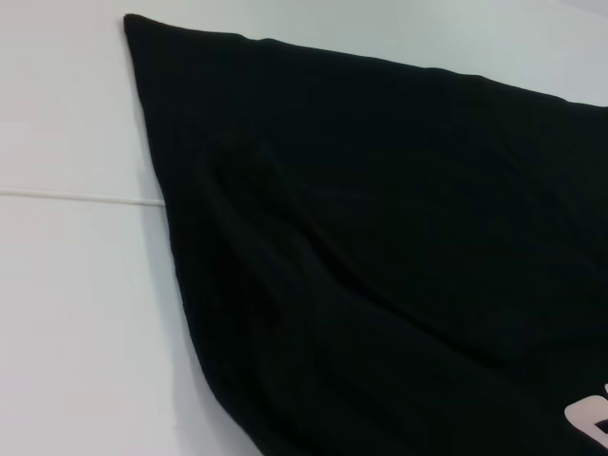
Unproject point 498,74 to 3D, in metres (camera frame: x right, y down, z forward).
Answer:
(0.209, -0.164, 0.609)

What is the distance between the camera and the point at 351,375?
0.821 feet

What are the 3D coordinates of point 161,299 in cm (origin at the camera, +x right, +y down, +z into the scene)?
(-6.0, 3.0, 25.6)

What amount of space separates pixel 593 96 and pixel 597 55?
17.9cm

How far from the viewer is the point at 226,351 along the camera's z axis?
24.7 centimetres

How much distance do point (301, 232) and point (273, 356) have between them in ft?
0.278

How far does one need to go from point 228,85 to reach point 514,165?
0.771 feet

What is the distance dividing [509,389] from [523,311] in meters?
0.070

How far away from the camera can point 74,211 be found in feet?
0.907

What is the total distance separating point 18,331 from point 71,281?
31 mm

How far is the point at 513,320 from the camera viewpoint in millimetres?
322

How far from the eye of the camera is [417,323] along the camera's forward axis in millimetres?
295

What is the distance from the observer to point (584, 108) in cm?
60.9

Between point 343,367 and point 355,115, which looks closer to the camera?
point 343,367

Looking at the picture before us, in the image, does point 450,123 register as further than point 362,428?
Yes

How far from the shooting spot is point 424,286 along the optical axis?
0.320 metres

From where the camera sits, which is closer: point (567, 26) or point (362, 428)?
point (362, 428)

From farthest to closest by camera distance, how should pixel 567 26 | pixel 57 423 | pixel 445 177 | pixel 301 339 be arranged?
pixel 567 26 → pixel 445 177 → pixel 301 339 → pixel 57 423

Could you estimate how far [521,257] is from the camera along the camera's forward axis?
37.5 centimetres

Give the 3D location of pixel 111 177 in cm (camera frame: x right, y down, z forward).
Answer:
(-9.6, -2.8, 30.1)

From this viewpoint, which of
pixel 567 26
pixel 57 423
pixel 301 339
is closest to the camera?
pixel 57 423

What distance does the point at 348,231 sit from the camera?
0.329m

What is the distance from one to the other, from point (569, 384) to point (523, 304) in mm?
52
